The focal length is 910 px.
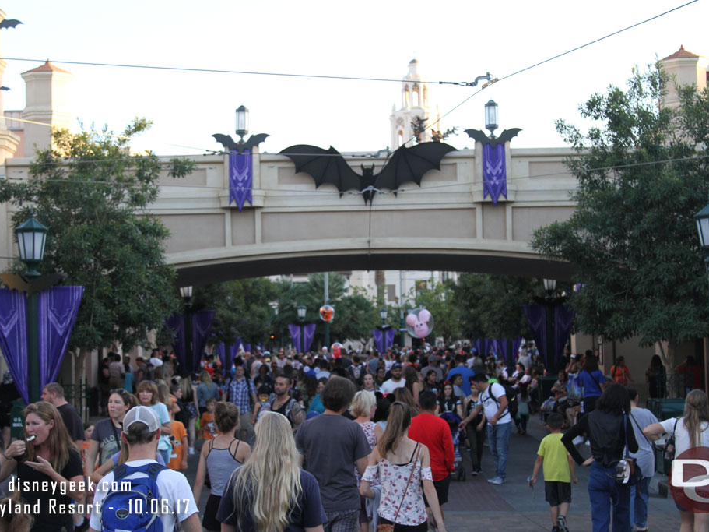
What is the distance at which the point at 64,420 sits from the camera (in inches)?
326

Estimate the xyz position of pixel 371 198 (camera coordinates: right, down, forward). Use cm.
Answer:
(38, -152, 2047)

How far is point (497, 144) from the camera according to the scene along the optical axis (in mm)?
20395

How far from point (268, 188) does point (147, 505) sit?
1634 cm

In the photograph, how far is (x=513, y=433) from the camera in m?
20.2

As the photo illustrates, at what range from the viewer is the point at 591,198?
16.6m

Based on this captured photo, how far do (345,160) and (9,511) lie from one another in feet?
55.6

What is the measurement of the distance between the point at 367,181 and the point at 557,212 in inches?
170

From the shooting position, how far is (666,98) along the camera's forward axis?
78.9 ft

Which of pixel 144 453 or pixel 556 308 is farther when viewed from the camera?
pixel 556 308

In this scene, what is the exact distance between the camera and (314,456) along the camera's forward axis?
671cm

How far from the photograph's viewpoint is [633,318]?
626 inches

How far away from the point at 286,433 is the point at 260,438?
0.50ft

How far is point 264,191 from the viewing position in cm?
2060

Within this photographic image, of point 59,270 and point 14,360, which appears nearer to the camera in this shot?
point 14,360

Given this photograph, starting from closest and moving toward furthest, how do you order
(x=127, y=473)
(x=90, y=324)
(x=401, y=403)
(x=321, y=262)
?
(x=127, y=473) → (x=401, y=403) → (x=90, y=324) → (x=321, y=262)

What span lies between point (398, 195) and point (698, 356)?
8118mm

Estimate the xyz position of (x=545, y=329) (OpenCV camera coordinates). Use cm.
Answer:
(510, 170, 2432)

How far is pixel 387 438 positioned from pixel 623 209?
10451 mm

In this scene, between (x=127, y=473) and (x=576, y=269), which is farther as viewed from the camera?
(x=576, y=269)

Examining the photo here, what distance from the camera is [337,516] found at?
662 cm

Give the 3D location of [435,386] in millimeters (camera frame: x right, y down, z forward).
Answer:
(1475, 2198, 16626)

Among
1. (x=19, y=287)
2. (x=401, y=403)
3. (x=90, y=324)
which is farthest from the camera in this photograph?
(x=90, y=324)
